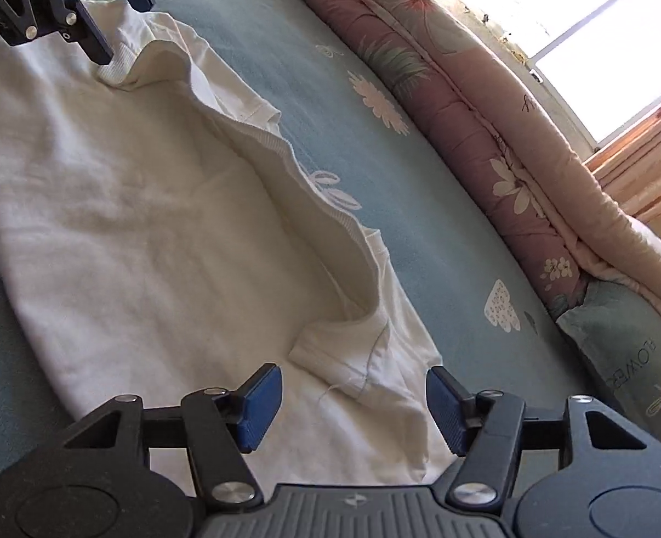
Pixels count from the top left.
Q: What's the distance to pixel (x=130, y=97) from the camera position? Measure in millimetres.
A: 241
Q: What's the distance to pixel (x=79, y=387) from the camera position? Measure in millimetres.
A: 136
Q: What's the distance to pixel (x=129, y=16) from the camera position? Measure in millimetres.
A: 258
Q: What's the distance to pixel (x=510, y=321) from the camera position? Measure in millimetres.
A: 505
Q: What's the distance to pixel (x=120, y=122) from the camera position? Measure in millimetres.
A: 226
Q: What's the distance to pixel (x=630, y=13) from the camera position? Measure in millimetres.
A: 1600
